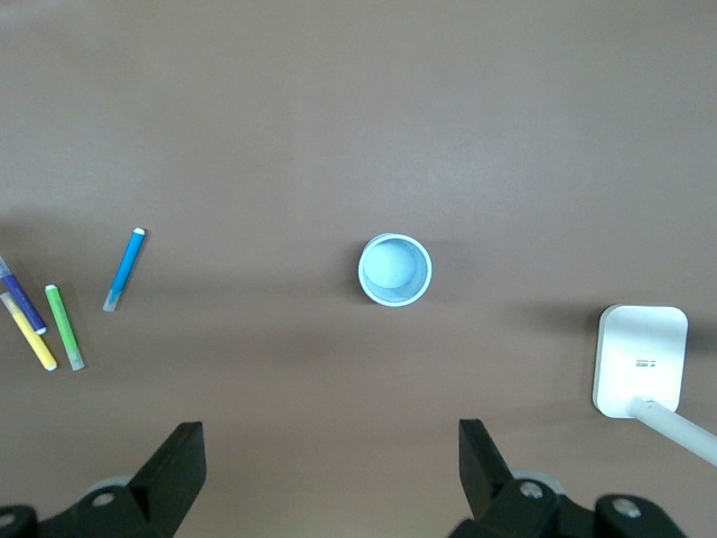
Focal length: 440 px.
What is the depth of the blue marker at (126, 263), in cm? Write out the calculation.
True span ≈ 13.5 cm
Edges: (108, 310), (141, 228)
Apparent span = sqrt((141 - 108)^2 + (310 - 228)^2) = 88 px
Distance = focal length * true span / apparent span = 440 * 13.5 / 88 = 67.5 cm
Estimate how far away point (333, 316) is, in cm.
64.0
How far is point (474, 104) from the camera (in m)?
0.601
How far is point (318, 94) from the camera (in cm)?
60.5
